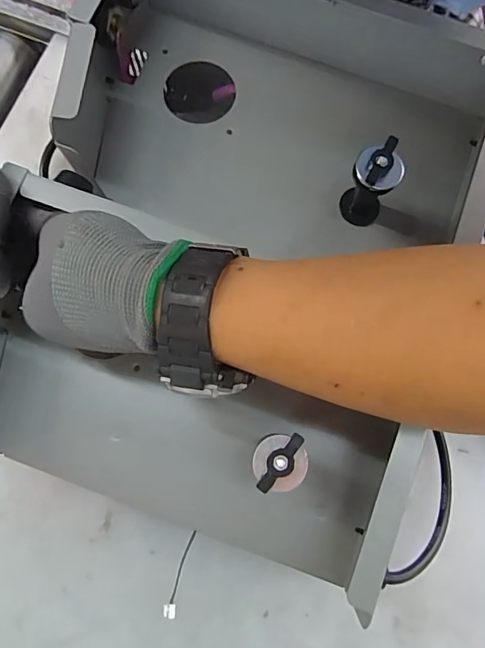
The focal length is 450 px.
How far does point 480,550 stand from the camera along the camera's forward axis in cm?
34.2

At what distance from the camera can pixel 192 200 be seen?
0.324 metres

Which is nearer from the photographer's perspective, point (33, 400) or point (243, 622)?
point (33, 400)

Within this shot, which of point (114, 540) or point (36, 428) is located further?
point (114, 540)

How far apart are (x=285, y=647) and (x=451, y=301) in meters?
0.326

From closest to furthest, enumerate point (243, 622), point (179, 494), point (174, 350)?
point (174, 350) < point (179, 494) < point (243, 622)

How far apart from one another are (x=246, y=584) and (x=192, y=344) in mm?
259

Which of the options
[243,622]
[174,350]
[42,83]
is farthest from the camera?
[42,83]

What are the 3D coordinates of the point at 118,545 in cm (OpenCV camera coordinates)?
(-10.1, 18.3, 36.8)

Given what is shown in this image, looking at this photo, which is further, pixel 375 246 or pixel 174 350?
pixel 375 246

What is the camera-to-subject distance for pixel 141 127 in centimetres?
34.9

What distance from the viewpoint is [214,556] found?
359 mm

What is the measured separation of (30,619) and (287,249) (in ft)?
1.165

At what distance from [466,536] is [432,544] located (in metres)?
0.064

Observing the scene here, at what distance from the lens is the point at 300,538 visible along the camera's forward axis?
0.280 metres

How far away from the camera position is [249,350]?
0.197 meters

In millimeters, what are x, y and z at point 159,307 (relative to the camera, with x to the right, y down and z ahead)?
(-35, -6, 199)

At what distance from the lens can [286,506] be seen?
0.937ft

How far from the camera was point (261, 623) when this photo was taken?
34.9cm

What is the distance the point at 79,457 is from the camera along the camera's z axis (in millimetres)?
301

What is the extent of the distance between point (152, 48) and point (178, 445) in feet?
0.983

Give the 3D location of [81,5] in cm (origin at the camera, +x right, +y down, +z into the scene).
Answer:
(-9.7, -19.3, 29.1)

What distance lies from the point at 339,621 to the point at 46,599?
236 millimetres
